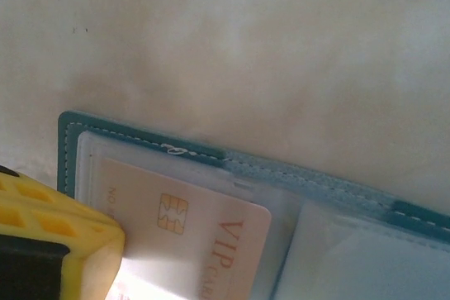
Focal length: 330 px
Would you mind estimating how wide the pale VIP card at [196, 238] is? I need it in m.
0.047m
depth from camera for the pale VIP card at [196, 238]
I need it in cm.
9.6cm
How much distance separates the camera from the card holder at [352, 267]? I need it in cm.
8.1cm
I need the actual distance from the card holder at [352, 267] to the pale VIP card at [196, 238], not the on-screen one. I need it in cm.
4.2cm
